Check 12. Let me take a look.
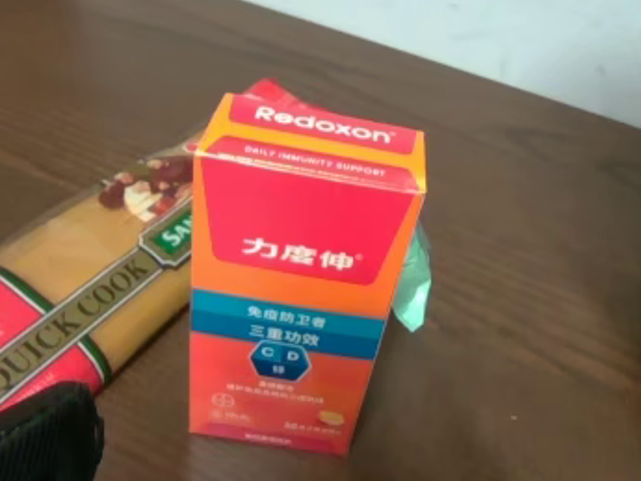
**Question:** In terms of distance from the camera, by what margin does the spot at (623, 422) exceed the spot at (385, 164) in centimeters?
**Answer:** 11.4 cm

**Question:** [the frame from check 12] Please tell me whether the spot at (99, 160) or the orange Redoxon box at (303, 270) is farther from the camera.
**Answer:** the spot at (99, 160)

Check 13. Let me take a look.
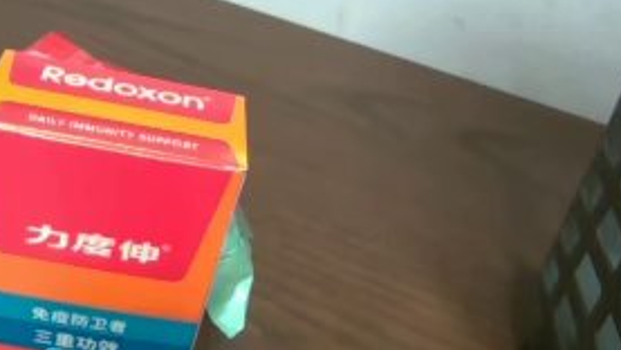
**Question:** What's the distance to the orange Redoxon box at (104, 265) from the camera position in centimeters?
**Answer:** 19.0 cm

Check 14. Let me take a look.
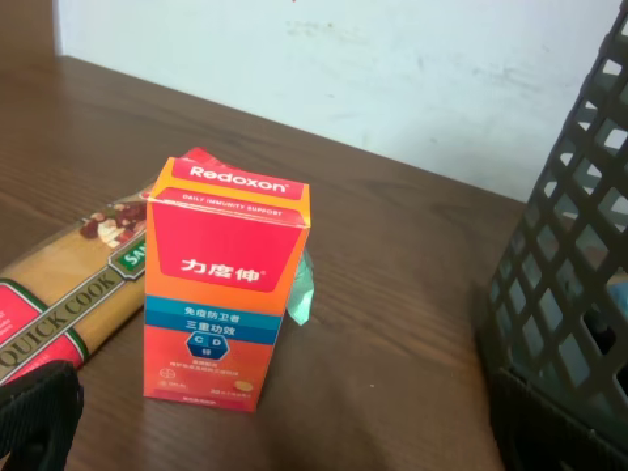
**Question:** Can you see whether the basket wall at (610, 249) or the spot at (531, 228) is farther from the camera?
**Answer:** the spot at (531, 228)

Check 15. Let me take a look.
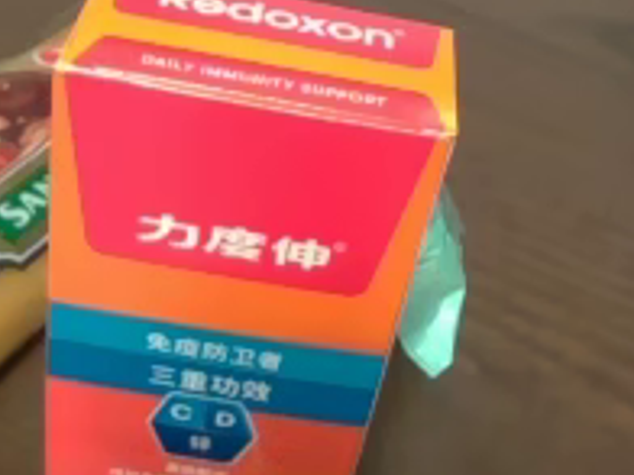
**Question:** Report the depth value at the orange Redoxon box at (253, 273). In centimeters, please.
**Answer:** 19.9 cm

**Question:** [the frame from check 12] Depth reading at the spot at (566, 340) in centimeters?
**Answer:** 33.6 cm

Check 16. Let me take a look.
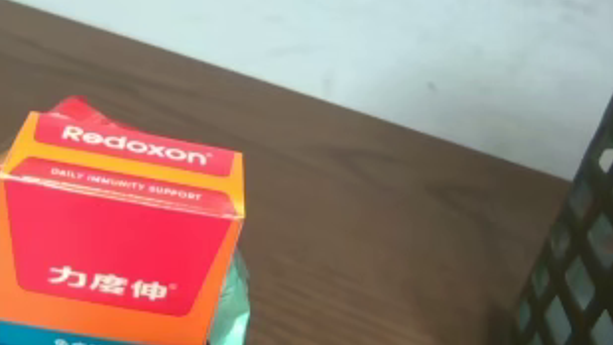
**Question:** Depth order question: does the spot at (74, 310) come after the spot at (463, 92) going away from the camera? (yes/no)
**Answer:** no

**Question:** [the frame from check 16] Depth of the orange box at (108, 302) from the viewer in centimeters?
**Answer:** 18.7 cm

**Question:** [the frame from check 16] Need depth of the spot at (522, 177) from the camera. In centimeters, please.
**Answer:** 61.1 cm

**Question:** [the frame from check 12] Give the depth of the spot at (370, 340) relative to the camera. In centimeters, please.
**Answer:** 21.8 cm

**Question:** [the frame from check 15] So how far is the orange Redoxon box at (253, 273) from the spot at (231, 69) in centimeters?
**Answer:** 4.1 cm

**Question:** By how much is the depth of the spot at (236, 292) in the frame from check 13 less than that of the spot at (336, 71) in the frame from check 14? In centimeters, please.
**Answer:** 24.9 cm

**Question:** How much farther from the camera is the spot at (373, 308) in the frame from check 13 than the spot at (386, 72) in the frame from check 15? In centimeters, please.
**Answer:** 18.3 cm

